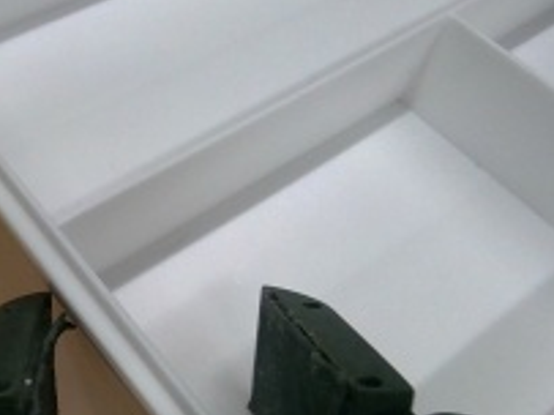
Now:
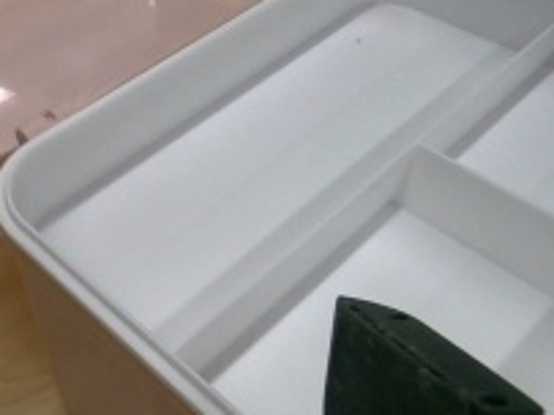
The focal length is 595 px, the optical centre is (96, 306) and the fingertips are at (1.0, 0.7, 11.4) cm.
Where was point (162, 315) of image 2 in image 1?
[67, 200]
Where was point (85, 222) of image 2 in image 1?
out of view
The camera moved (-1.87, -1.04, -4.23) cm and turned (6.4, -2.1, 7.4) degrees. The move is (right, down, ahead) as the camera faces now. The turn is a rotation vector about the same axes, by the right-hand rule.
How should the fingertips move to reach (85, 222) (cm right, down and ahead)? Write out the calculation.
Match in image 1: out of view, so can't triangulate
Estimated depth ≈ 19.1 cm
Right of the camera = (x − centre x) × depth ÷ focal length = (85 − 96) × 19.1 ÷ 595 = -0.4 cm
Down from the camera = (y − centre y) × depth ÷ focal length = (222 − 306) × 19.1 ÷ 595 = -2.7 cm
Offset = (right, down, depth) − fingertips = (-0.4, -2.7, 19.1) − (1.0, 0.7, 11.4) = (-1.4, -3.4, 7.7) cm
Between the fingers? no
